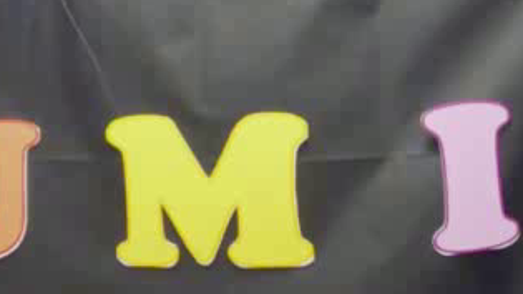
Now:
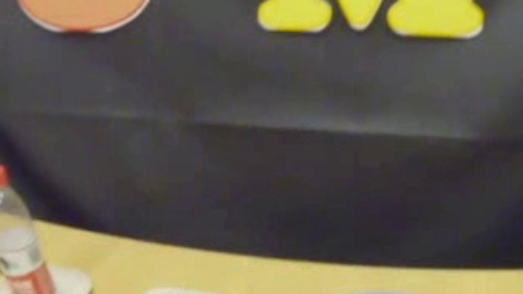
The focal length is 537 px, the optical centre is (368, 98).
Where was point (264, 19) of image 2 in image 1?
[122, 257]
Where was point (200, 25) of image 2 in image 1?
[69, 259]
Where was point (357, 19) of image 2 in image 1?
[202, 256]
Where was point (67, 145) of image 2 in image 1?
out of view
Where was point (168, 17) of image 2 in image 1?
[42, 251]
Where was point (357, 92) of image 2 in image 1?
out of view
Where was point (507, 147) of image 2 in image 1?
out of view
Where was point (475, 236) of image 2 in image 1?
out of view
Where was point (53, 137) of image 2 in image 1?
out of view
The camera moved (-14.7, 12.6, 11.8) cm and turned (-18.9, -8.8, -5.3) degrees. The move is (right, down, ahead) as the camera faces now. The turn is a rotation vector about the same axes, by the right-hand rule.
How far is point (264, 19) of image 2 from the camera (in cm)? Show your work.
Same point in image 1: (122, 257)
Lens distortion: too large to triangulate
Depth by eye: about 80.5 cm
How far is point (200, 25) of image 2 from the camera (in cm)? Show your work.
Same point in image 1: (69, 259)
Lens distortion: too large to triangulate
Depth by eye: about 80.5 cm
